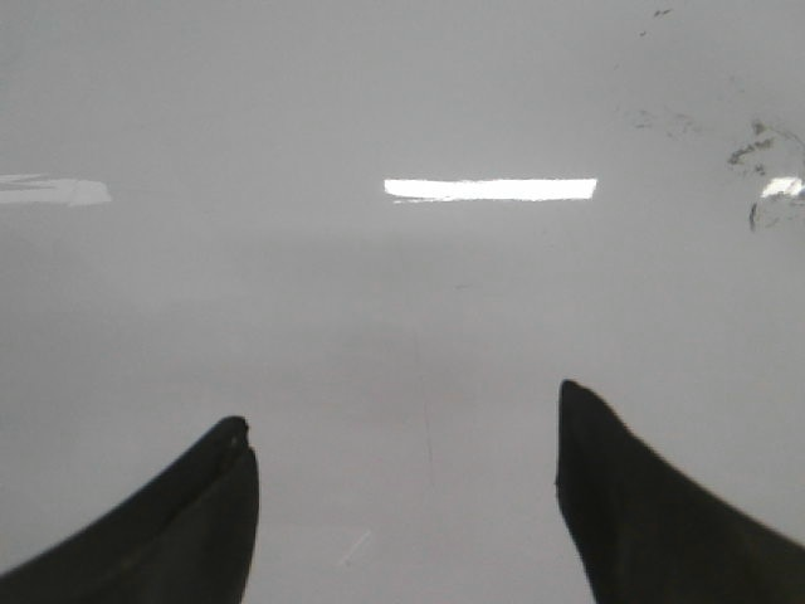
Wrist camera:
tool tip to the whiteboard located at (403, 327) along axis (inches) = 8.9
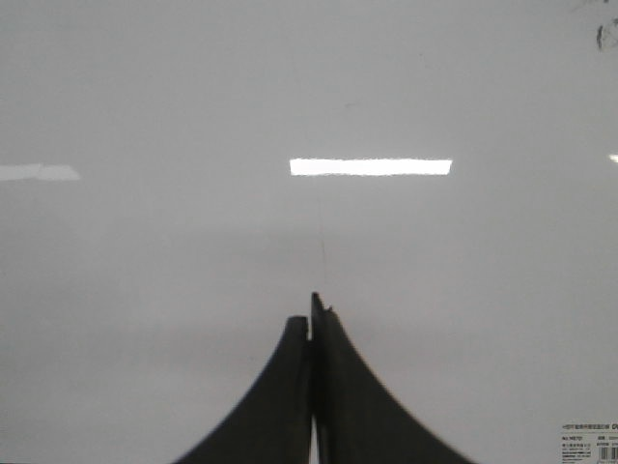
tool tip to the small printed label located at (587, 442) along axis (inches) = 5.9
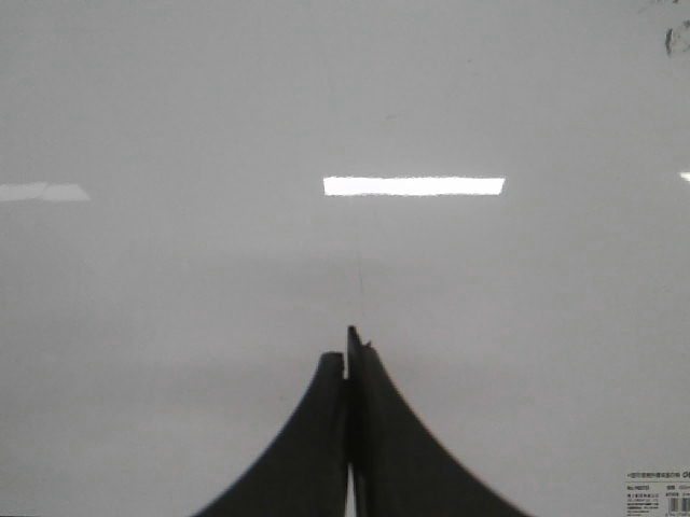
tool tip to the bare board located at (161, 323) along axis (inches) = 7.5
